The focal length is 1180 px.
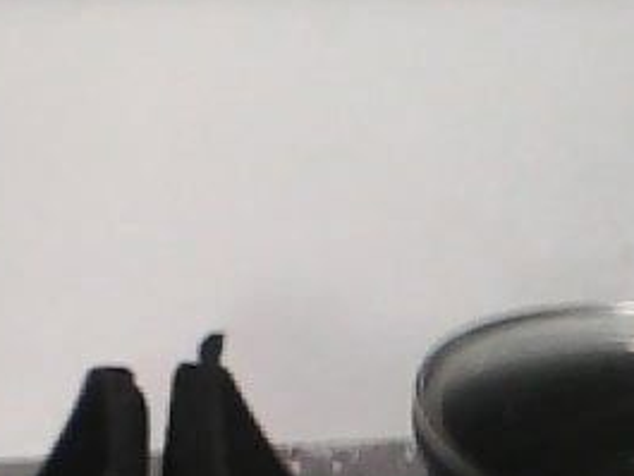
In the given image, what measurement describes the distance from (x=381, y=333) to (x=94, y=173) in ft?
0.518

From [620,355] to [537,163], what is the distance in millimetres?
226

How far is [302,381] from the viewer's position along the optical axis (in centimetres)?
57.5

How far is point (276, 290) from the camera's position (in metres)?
0.557

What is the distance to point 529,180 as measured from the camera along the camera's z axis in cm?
56.7

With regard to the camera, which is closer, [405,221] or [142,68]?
[142,68]

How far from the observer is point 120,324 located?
547 mm

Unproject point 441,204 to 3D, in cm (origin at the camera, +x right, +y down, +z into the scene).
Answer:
(5.7, -1.6, 56.0)

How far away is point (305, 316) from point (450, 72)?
13.2 centimetres

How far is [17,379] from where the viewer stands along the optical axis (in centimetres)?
54.6

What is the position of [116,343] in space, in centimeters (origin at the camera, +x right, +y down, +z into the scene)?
(-9.3, 4.9, 55.0)

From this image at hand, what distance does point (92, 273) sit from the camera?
1.758 feet

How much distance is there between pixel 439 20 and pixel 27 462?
28.1 centimetres

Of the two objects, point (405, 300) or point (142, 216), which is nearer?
point (142, 216)

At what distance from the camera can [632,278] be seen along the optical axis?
595 millimetres

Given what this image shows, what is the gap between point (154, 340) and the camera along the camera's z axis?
55.3 centimetres

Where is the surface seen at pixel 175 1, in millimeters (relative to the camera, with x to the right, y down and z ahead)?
(-61, -103, 505)

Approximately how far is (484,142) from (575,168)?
0.046 meters

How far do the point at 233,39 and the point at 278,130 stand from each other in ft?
0.153

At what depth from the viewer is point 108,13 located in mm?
499
